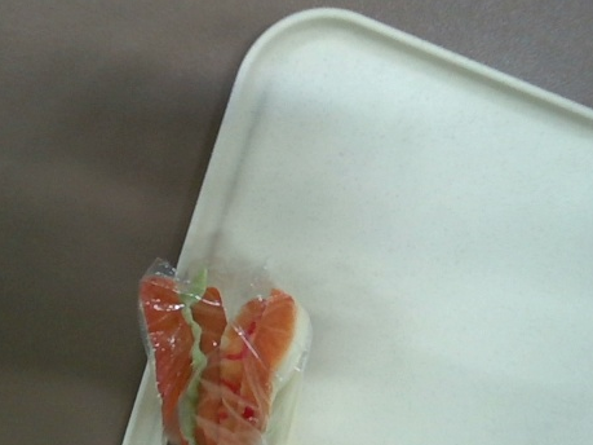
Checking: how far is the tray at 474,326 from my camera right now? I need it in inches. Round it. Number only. 9
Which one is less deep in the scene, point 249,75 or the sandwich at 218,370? sandwich at 218,370
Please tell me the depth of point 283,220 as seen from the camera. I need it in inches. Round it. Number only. 8
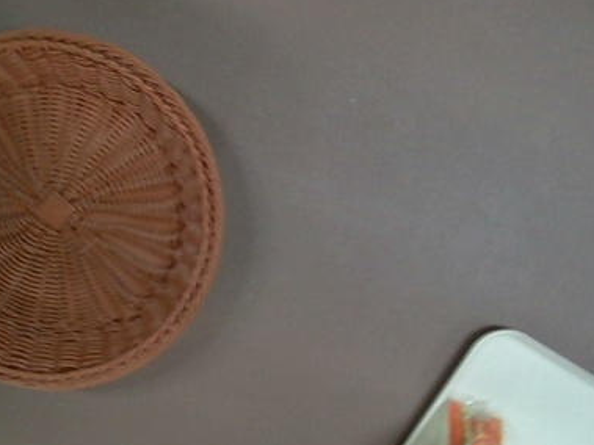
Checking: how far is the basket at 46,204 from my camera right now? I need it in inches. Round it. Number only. 20
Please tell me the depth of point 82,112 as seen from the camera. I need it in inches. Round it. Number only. 20
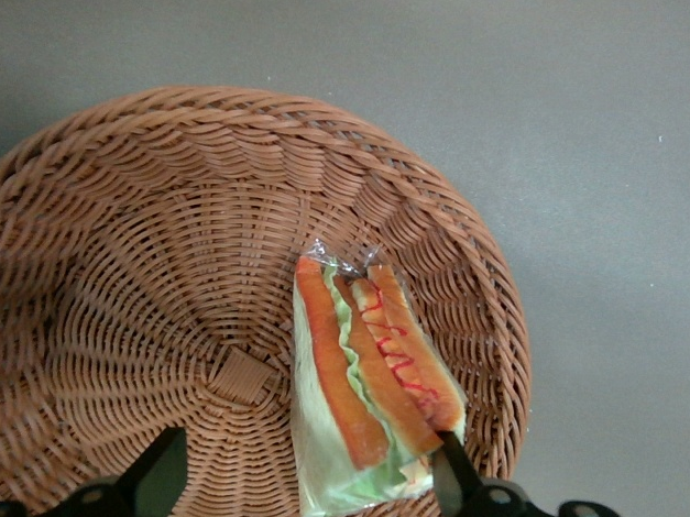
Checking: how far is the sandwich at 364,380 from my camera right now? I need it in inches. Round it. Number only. 6
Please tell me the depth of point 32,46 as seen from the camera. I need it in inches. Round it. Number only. 8
